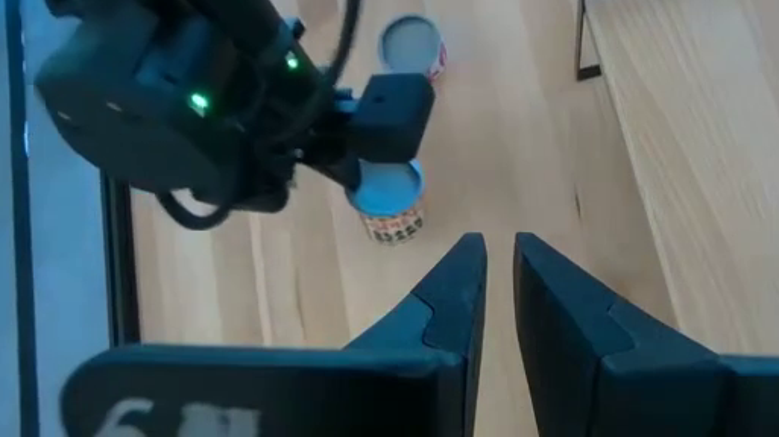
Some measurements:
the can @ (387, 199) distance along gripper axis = 11 in
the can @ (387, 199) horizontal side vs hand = Left
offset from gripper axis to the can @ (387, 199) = Left 2 in and down 4 in
